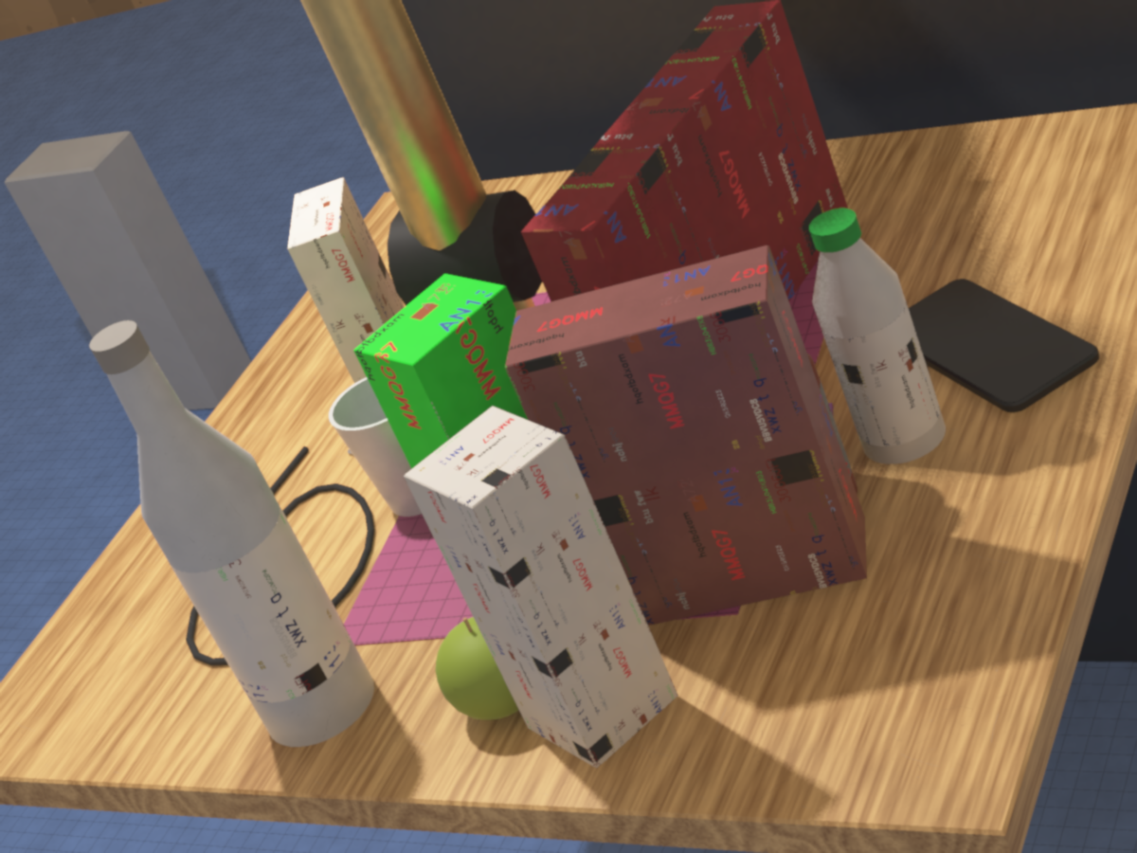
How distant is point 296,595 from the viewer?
1326 mm

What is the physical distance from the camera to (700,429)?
4.120 ft

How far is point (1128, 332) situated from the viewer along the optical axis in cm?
142.2

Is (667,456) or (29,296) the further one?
(29,296)

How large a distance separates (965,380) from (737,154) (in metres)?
0.241

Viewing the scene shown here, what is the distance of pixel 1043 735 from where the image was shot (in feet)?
3.842

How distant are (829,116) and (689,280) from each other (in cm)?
68.5

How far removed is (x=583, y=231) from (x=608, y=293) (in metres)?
0.133

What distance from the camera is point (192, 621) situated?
1528 mm

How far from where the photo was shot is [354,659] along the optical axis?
1.378 meters

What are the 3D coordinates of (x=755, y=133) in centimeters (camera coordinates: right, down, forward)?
(13.6, -21.3, 155.1)

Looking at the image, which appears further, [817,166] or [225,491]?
[817,166]

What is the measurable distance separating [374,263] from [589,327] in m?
0.429

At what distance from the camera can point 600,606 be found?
4.029 feet

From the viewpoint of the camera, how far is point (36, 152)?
3.184 metres

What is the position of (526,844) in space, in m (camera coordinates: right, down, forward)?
(-0.045, 0.442, 2.263)

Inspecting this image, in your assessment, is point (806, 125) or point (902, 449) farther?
point (806, 125)

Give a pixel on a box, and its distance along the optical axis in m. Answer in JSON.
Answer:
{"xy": [696, 434], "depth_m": 1.258}
